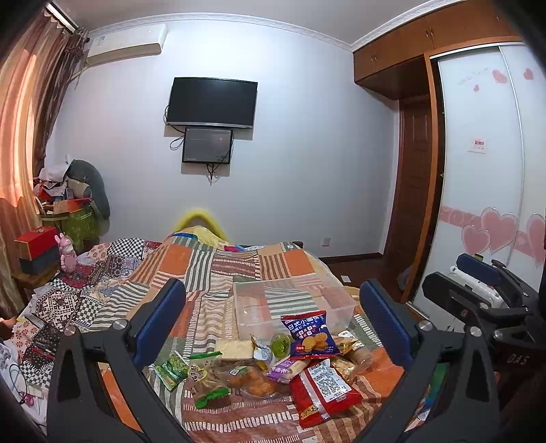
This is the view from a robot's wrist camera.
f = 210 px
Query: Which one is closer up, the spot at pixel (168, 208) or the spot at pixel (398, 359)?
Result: The spot at pixel (398, 359).
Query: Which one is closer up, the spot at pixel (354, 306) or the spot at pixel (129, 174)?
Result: The spot at pixel (354, 306).
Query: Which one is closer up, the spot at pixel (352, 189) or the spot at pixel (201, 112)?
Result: The spot at pixel (201, 112).
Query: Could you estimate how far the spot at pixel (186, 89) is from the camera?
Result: 1.35 m.
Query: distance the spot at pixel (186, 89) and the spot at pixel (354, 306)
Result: 1.78 m.
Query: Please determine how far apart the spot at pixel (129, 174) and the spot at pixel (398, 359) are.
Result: 1.91 m.
